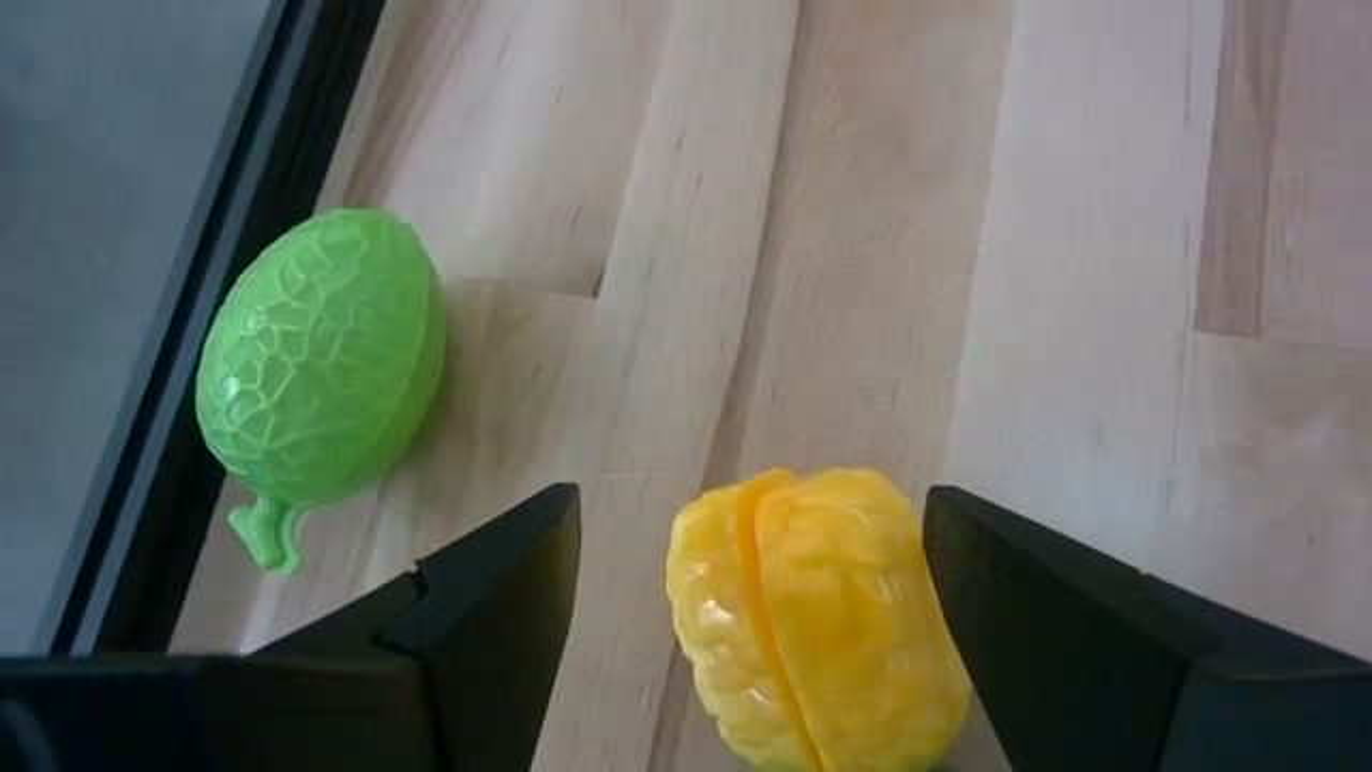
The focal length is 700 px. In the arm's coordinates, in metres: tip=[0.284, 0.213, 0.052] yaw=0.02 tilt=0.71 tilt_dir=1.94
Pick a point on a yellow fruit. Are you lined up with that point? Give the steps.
Yellow fruit: at (807, 618)
Going straight down, the gripper lands at: (765, 518)
Gap right in the picture ≈ 0.006 m
Gap up in the picture ≈ -0.016 m
Picture right, in the arm's axes = (cos(yaw), sin(yaw)) = (cos(0.02), sin(0.02)) = (1.000, 0.020)
Picture up, in the arm's axes = (-sin(yaw), cos(yaw)) = (-0.020, 1.000)
Move = gap right × picture right + gap up × picture up = 0.006 × (1.000, 0.020) + (-0.016) × (-0.020, 1.000) = (0.006, -0.016) m
Goal = tip + move = (0.284, 0.213) + (0.006, -0.016) = (0.290, 0.197) m
Distance to move = √(0.006² + (-0.016)²) = 0.017 m
Lined up (within 0.02 m)? 0.017 < 0.02, so yes
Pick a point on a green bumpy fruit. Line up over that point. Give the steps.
Green bumpy fruit: at (322, 365)
Going straight down, the gripper lands at: (765, 518)
Gap right in the picture ≈ -0.088 m
Gap up in the picture ≈ 0.033 m
Picture right, in the arm's axes = (cos(yaw), sin(yaw)) = (cos(0.02), sin(0.02)) = (1.000, 0.020)
Picture up, in the arm's axes = (-sin(yaw), cos(yaw)) = (-0.020, 1.000)
Move = gap right × picture right + gap up × picture up = -0.088 × (1.000, 0.020) + 0.033 × (-0.020, 1.000) = (-0.089, 0.031) m
Goal = tip + move = (0.284, 0.213) + (-0.089, 0.031) = (0.195, 0.244) m
Distance to move = √((-0.089)² + 0.031²) = 0.094 m
Already lined up (within 0.02 m)? 0.094 ≥ 0.02, so no
